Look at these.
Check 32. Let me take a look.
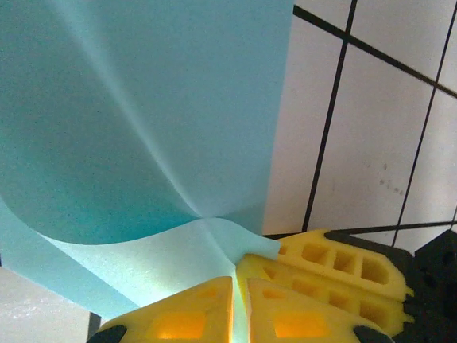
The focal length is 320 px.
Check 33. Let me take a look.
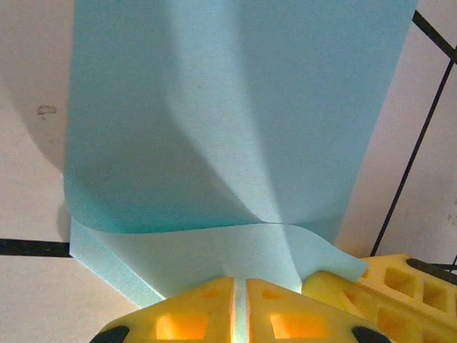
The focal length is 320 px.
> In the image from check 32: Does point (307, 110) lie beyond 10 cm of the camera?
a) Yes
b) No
a
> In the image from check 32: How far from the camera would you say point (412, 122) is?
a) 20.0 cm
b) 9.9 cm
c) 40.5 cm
a
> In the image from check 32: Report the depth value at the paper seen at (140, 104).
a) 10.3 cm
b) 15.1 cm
a
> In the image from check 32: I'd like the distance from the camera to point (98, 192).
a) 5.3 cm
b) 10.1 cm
b
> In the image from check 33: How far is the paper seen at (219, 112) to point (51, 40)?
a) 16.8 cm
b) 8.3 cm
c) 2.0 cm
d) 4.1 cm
d
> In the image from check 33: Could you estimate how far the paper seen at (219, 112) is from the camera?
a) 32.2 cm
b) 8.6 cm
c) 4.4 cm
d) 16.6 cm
b
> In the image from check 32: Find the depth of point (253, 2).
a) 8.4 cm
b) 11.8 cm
b
